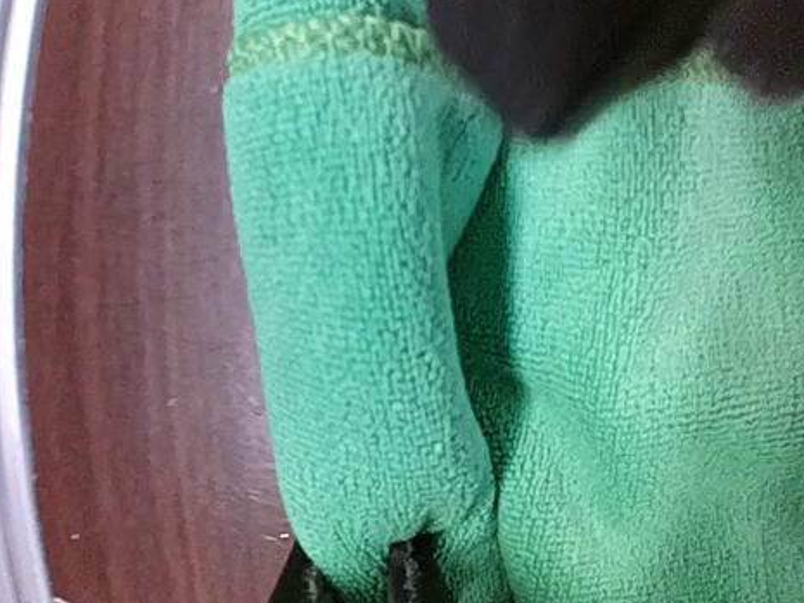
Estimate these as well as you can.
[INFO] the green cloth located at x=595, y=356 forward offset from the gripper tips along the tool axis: 0.3 in
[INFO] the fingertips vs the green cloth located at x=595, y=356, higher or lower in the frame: lower
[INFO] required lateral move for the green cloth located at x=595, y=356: right
